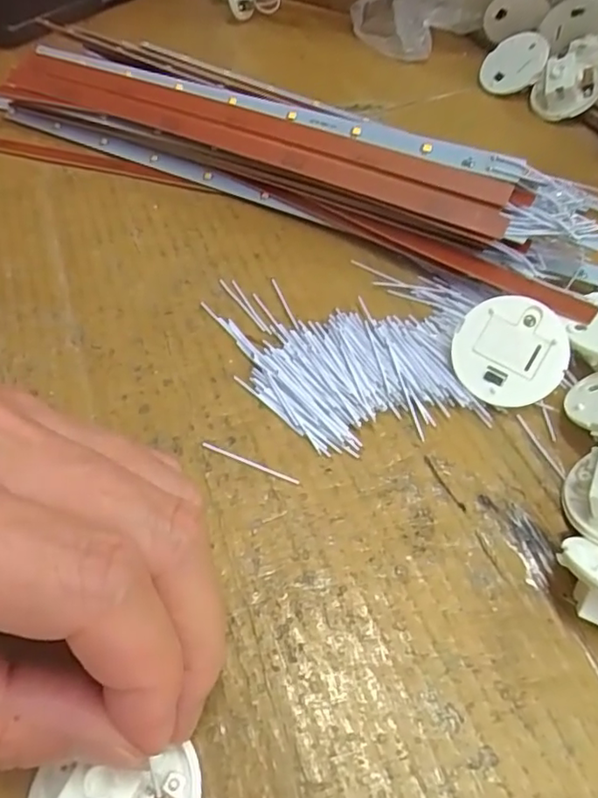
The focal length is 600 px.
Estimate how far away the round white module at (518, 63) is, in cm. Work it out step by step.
Edge pixels: (486, 92), (545, 38)
True size ≈ 4.7 cm
Size in the image = sqrt((545 - 486)^2 + (92 - 38)^2) = 80 px
Depth = focal length * true size / size in the image = 600 * 4.7 / 80 = 35.2 cm
